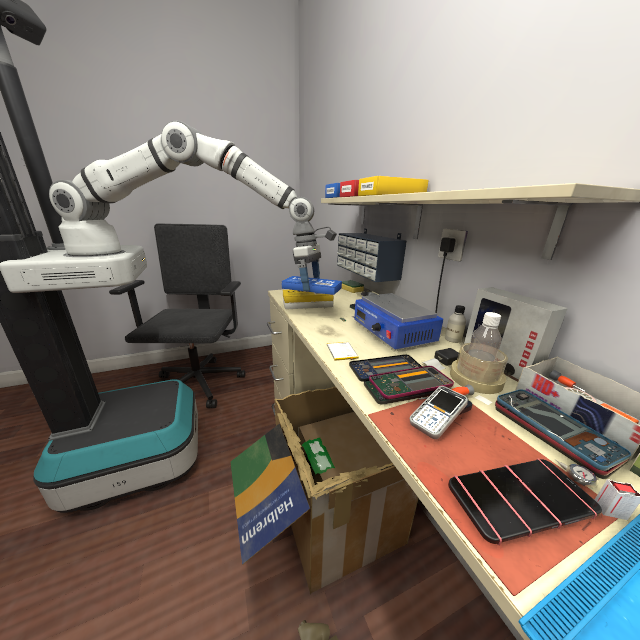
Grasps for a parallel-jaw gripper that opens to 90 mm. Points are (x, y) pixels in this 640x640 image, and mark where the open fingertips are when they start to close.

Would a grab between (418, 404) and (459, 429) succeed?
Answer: Yes

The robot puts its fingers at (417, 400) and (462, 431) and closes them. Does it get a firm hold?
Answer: Yes

